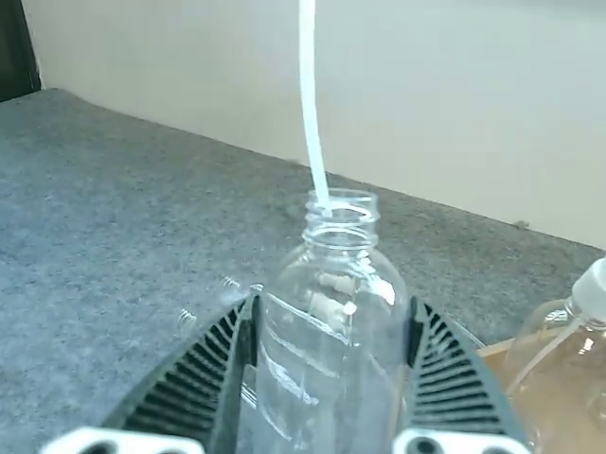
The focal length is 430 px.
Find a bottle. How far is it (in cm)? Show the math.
Position in the image: (335, 306)
Edge pixels: (261, 319), (406, 327)
Size in the image = √((406 − 261)² + (327 − 319)²) = 145 px
Physical size ≈ 4.2 cm
Depth = focal length × physical size / size in the image = 430 × 4.2 / 145 = 12.5 cm
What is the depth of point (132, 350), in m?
0.28
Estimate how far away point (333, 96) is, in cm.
47.9
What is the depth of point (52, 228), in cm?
38.3
